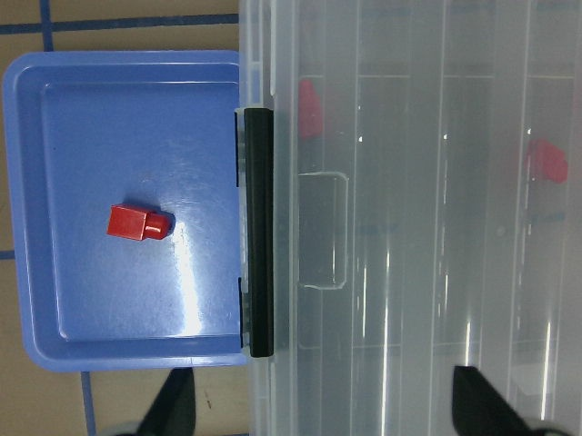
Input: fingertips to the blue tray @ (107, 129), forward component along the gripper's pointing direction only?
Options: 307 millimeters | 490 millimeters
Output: 307 millimeters
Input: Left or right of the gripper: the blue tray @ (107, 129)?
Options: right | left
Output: left
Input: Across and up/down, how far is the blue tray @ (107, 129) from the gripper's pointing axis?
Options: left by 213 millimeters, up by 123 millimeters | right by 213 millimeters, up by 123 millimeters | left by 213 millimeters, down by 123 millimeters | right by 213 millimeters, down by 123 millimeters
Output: left by 213 millimeters, up by 123 millimeters
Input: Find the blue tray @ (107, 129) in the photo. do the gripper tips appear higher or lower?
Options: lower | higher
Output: lower
